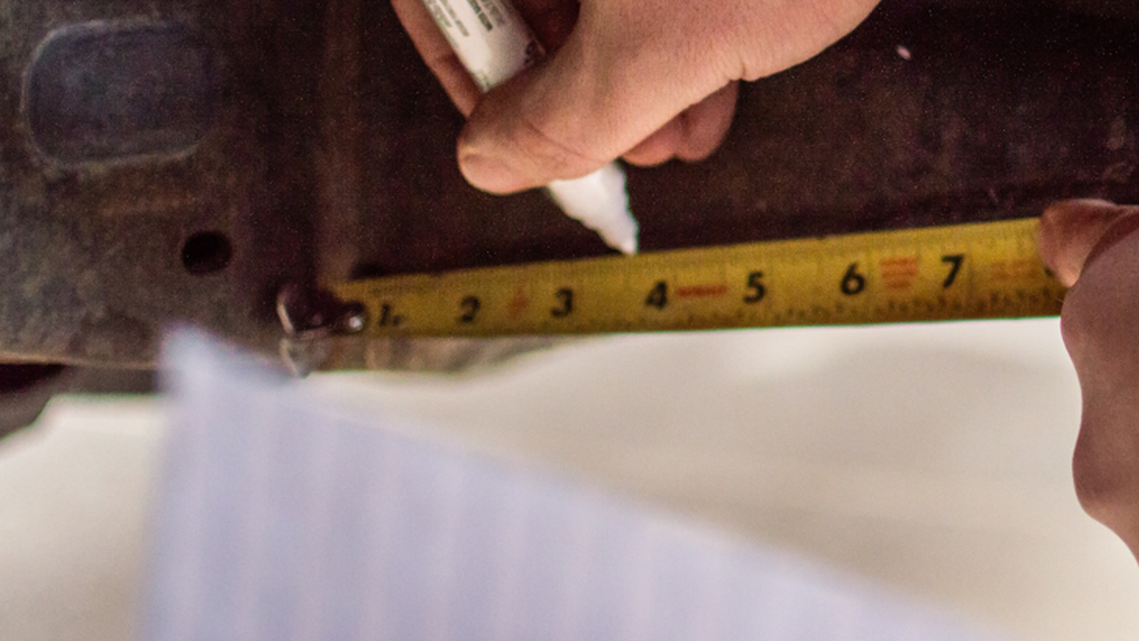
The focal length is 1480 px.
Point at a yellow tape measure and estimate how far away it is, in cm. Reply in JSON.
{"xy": [730, 289], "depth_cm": 43.6}
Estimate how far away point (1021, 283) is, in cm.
41.0
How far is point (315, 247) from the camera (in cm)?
43.7
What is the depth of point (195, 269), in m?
0.414
